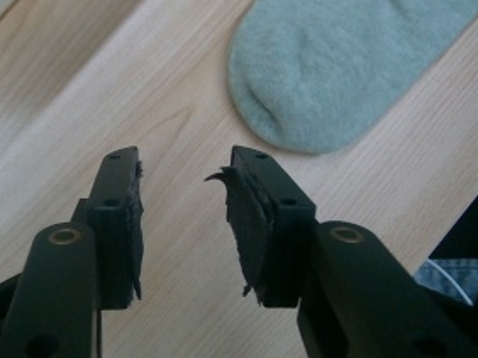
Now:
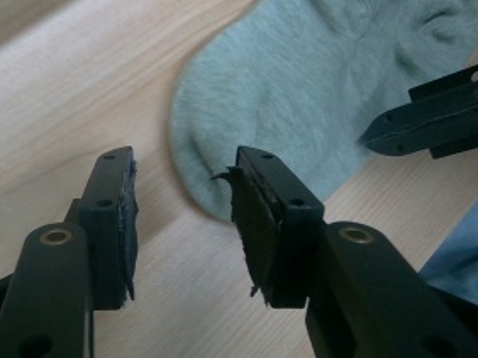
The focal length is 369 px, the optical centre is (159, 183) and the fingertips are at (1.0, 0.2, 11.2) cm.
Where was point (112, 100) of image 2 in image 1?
[181, 74]
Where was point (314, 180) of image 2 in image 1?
[363, 101]
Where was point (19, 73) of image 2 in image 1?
[110, 70]
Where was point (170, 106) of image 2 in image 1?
[227, 67]
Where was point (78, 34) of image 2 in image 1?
[146, 30]
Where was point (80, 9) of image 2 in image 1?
[144, 11]
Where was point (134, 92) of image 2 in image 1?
[197, 63]
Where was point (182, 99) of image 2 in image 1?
[235, 60]
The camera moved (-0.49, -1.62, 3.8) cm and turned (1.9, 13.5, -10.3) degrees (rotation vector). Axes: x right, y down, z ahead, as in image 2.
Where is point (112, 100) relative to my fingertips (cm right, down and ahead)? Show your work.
In image 1: (181, 74)
Lens distortion: small
Corrected for the turn = (181, 74) rotated by (-1.9, -13.5, 10.3) degrees = (112, 84)
Disparity in y = 84 − 100 = -16 px
Pixels from centre = 84 − 183 = -99 px
Depth = (focal length × move down − pixels from centre × move ahead) ÷ disparity = (369 × (-1.62) − (-99) × 3.8) ÷ (-16) = (-597.78 − (-376.2)) ÷ (-16) = -221.58 ÷ (-16) = 13.8 cm
Right of the camera = (x − centre x) × depth ÷ focal length = (112 − 159) × 13.8 ÷ 369 = -1.8 cm
Down from the camera = (y − centre y) × depth ÷ focal length = (100 − 183) × 13.8 ÷ 369 = -3.1 cm
From the fingertips = (right, down, depth) − fingertips = (-1.8, -3.1, 13.8) − (1.0, 0.2, 11.2) = (-2.8, -3.3, 2.6) cm
Between the fingers? no
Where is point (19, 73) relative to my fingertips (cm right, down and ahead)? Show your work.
In image 1: (110, 70)
Lens distortion: small
Corrected for the turn = (110, 70) rotated by (-1.9, -13.5, 10.3) degrees = (40, 62)
Disparity in x = 40 − 19 = 21 px
Pixels from centre = 40 − 159 = -119 px
Depth = (focal length × move right − pixels from centre × move ahead) ÷ disparity = (369 × (-0.49) − (-119) × 3.8) ÷ 21 = (-180.81 − (-452.2)) ÷ 21 = 271.39 ÷ 21 = 12.9 cm
Right of the camera = (x − centre x) × depth ÷ focal length = (19 − 159) × 12.9 ÷ 369 = -4.9 cm
Down from the camera = (y − centre y) × depth ÷ focal length = (73 − 183) × 12.9 ÷ 369 = -3.8 cm
From the fingertips = (right, down, depth) − fingertips = (-4.9, -3.8, 12.9) − (1.0, 0.2, 11.2) = (-5.9, -4.0, 1.7) cm
Between the fingers? no
